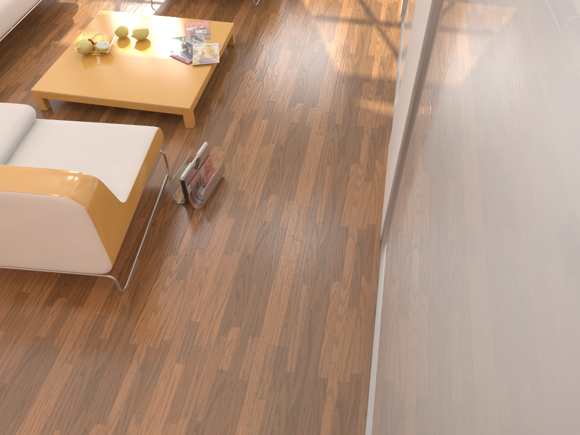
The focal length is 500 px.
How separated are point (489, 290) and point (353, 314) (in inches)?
64.8

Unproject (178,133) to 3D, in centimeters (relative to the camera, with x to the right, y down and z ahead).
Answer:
(-66, -50, 299)

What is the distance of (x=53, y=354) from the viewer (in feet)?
6.80

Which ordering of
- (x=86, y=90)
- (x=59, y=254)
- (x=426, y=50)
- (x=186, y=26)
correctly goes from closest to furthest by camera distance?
1. (x=426, y=50)
2. (x=59, y=254)
3. (x=86, y=90)
4. (x=186, y=26)

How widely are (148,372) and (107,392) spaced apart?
163mm

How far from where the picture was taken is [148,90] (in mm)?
3015

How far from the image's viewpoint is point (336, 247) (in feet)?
7.99

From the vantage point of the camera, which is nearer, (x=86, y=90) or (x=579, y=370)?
(x=579, y=370)

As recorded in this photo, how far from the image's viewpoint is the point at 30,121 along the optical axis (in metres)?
2.46

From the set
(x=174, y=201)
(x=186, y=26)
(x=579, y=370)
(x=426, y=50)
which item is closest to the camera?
(x=579, y=370)

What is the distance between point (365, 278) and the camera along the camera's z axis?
2314 mm

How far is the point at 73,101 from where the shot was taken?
303cm

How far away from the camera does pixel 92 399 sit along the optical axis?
1.95 meters

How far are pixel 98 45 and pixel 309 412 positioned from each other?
2628mm

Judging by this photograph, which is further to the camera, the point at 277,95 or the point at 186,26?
the point at 186,26

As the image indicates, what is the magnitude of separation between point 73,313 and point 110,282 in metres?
0.20

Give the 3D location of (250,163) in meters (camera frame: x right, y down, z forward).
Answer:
(-0.22, -0.30, 2.82)

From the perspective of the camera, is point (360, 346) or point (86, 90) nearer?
point (360, 346)

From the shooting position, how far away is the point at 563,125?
434mm

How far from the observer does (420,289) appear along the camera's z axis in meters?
1.10

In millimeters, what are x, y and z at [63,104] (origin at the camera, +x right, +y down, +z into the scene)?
(-1432, -715, 3179)

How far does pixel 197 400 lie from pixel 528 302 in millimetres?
1720

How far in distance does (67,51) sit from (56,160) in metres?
1.34
